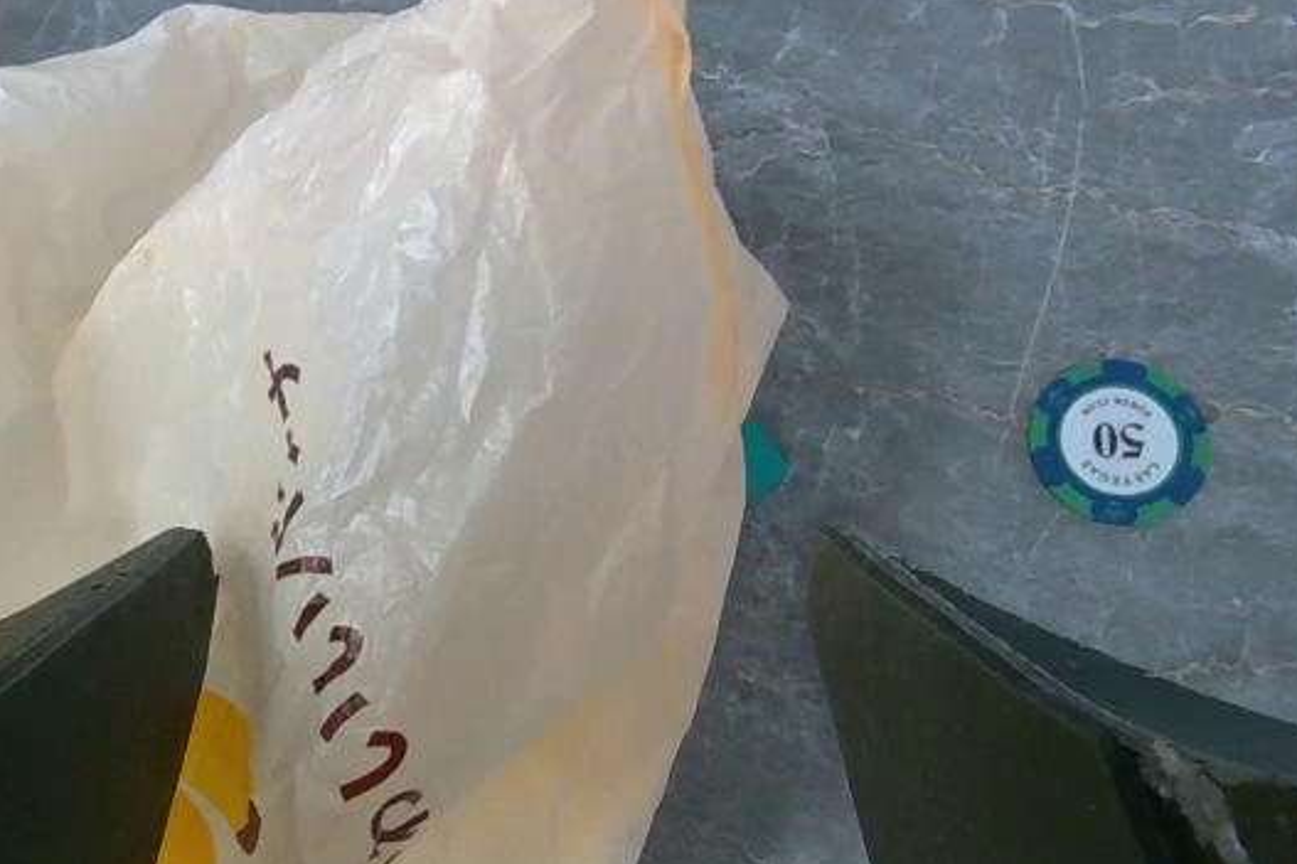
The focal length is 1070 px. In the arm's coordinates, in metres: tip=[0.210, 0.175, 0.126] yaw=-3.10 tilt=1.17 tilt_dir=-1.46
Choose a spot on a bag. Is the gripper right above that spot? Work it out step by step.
Bag: at (311, 289)
Where the gripper would land: (511, 549)
Gap right in the picture ≈ -0.024 m
Gap up in the picture ≈ 0.032 m
Picture right, in the arm's axes = (cos(yaw), sin(yaw)) = (cos(-3.10), sin(-3.10)) = (-0.999, -0.042)
Picture up, in the arm's axes = (-sin(yaw), cos(yaw)) = (0.042, -0.999)
Move = gap right · picture right + gap up · picture up = -0.024 · (-0.999, -0.042) + 0.032 · (0.042, -0.999) = (0.025, -0.031) m
Target = tip + move = (0.210, 0.175) + (0.025, -0.031) = (0.235, 0.144) m
Distance to move = √(0.025² + (-0.031)²) = 0.040 m
Lined up (within 0.02 m)? 0.040 ≥ 0.02, so no
